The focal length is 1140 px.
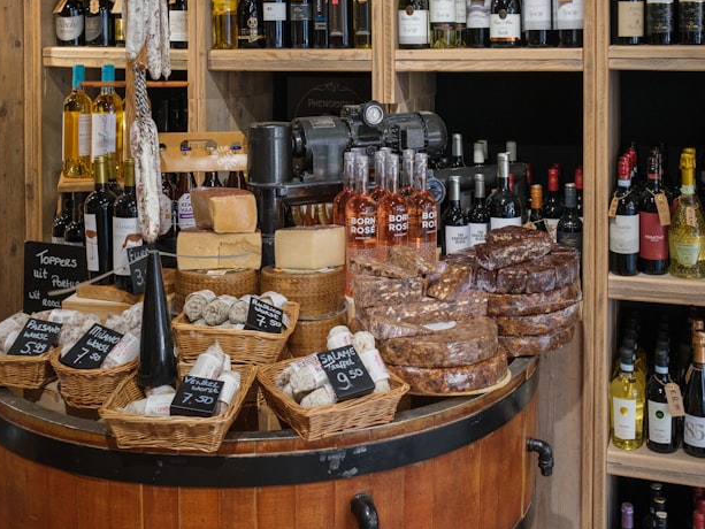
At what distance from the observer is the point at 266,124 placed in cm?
240

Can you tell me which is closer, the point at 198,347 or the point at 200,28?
the point at 198,347

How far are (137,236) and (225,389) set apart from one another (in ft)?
3.39

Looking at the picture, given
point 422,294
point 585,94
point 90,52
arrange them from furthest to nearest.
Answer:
point 90,52 > point 585,94 > point 422,294

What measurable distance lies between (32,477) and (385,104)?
153 centimetres

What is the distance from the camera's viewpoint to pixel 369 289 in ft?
7.48

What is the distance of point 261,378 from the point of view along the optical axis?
1951 mm

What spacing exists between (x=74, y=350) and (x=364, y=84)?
1.82 m

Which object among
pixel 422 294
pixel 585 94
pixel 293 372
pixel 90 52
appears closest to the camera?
pixel 293 372

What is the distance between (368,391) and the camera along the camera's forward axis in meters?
1.90

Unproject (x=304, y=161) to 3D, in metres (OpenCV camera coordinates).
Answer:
(-0.11, -0.23, 2.49)

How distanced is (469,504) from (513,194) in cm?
123

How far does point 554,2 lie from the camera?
2.98 meters

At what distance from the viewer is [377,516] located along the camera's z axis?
1.90 metres

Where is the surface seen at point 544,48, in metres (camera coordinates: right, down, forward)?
(0.49, -0.55, 2.95)

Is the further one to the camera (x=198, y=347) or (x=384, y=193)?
(x=384, y=193)

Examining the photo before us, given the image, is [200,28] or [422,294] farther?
[200,28]

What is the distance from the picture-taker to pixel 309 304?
7.31ft

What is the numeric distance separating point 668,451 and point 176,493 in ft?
5.33

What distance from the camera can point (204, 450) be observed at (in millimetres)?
1797

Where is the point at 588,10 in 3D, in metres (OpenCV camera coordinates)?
(0.58, -0.63, 2.88)

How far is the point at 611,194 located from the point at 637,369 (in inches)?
18.8

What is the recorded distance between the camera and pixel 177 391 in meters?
1.83
